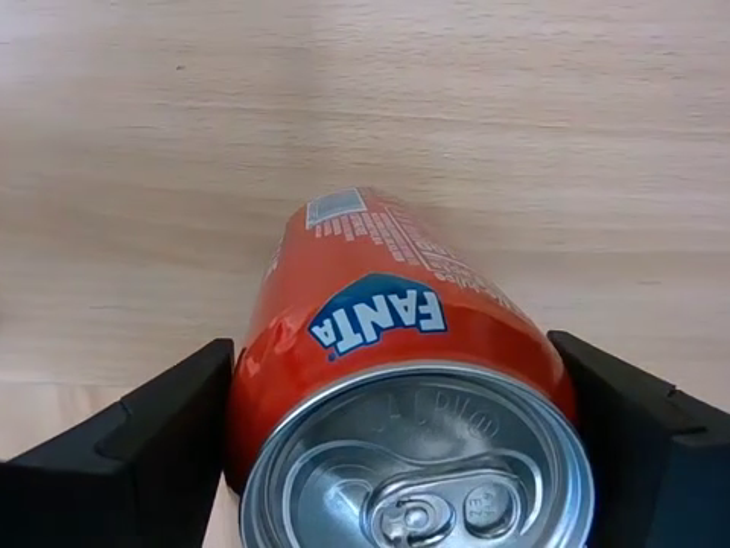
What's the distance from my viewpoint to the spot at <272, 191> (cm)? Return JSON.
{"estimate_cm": 18.8}
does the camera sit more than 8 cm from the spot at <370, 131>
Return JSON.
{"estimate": true}
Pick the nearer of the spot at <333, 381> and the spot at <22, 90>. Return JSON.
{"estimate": "spot at <333, 381>"}
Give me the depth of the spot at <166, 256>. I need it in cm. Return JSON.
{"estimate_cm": 19.3}
